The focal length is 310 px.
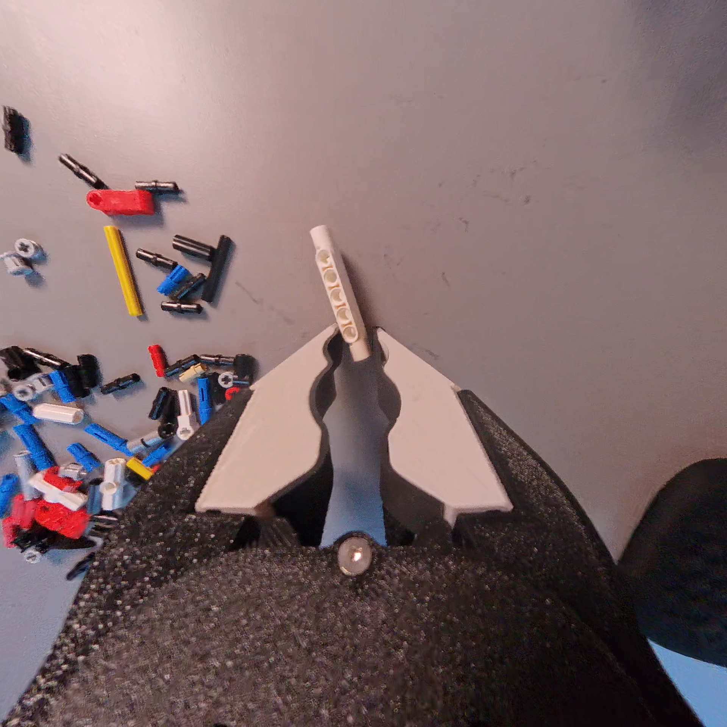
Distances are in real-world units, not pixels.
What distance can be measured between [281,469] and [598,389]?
0.183 metres

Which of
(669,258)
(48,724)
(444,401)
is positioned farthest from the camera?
(669,258)

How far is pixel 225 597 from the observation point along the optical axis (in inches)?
1.85

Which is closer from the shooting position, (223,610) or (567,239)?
(223,610)

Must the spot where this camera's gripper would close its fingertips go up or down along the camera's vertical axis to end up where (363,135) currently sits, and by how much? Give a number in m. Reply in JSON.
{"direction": "up", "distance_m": 0.090}

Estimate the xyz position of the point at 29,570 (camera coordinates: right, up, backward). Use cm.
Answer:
(-17.2, -10.7, -15.7)

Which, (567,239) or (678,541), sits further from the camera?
(678,541)

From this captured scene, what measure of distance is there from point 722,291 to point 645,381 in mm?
63

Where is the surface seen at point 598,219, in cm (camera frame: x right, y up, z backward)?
(12.0, 7.4, -15.6)

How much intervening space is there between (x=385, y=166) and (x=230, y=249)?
0.271 ft

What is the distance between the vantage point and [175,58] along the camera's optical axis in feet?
0.422

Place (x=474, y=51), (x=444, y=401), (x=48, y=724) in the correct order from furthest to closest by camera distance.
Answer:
(x=474, y=51) > (x=444, y=401) > (x=48, y=724)

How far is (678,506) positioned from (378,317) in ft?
0.676

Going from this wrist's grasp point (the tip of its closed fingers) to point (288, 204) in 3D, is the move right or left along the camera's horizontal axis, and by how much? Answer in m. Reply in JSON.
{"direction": "left", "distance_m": 0.035}

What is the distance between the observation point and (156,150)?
0.134 m

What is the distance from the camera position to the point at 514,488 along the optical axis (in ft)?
0.222

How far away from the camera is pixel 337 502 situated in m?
0.169

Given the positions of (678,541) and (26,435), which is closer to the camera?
(26,435)

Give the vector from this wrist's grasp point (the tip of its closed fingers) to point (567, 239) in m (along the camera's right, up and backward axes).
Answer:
(0.104, 0.049, -0.004)

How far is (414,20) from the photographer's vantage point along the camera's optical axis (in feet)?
0.439

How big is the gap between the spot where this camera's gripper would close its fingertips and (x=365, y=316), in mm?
9

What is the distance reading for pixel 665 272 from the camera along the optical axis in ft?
0.537

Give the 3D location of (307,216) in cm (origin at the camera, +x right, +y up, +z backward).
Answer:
(-2.6, 6.9, -14.4)

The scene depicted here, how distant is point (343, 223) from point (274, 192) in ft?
0.112

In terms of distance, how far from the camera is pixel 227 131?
135mm

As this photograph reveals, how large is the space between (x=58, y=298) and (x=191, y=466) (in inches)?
5.16

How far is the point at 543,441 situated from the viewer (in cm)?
17.5
